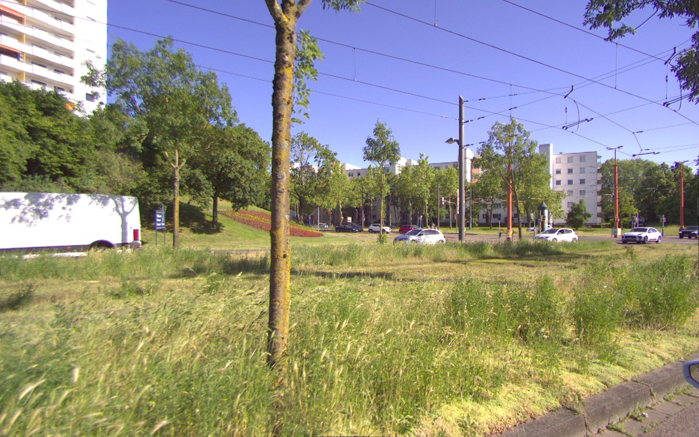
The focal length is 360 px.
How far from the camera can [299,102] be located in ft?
8.98

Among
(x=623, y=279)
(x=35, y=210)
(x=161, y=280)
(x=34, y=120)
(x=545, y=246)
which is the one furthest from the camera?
(x=34, y=120)

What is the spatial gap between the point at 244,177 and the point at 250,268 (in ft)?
66.2

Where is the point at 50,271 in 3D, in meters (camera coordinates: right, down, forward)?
(-6.72, 1.07, 7.97)

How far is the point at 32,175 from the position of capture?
23.2 meters

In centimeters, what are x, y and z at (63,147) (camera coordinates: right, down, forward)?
(-2000, -491, 2486)

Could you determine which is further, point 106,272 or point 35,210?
point 35,210

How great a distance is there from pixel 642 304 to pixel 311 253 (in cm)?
870

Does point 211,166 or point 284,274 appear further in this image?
point 211,166

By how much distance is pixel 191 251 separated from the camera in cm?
1143

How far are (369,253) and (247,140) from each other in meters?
17.4

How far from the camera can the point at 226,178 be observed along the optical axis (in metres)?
26.4

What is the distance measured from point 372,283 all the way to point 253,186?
777 inches

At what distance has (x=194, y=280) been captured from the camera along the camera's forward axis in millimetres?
7365

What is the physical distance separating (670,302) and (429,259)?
7.95m

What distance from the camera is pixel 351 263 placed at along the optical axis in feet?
35.5

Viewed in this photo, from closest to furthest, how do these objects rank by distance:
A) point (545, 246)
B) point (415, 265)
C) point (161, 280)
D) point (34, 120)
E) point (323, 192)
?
point (161, 280) < point (415, 265) < point (545, 246) < point (34, 120) < point (323, 192)

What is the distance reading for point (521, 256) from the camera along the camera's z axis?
1351 cm

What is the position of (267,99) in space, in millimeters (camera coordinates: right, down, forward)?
(-585, -811, 2488)

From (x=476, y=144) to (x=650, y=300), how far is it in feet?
65.0

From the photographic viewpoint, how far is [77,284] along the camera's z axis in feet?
22.2

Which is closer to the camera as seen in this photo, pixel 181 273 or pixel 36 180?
pixel 181 273

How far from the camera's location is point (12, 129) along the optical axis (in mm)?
21066
